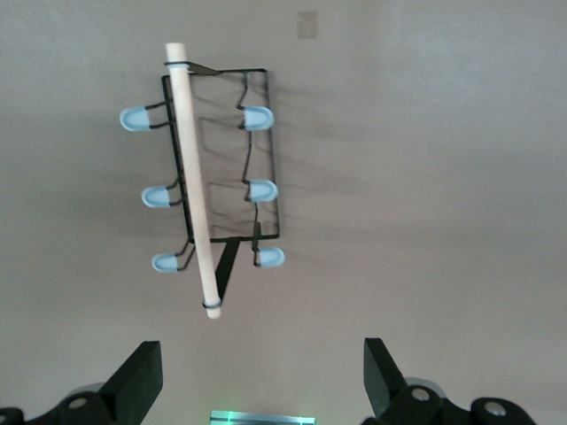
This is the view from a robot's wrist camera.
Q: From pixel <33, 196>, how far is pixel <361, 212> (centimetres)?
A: About 46.3 centimetres.
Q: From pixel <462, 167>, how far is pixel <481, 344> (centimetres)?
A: About 31.7 centimetres.
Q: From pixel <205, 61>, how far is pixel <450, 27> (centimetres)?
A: About 30.0 centimetres.
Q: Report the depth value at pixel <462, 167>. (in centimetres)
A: Its depth is about 47.1 centimetres.
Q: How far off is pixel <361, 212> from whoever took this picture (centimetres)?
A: Depth: 49.2 centimetres.
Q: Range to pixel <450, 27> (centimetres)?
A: Its depth is about 41.1 centimetres.
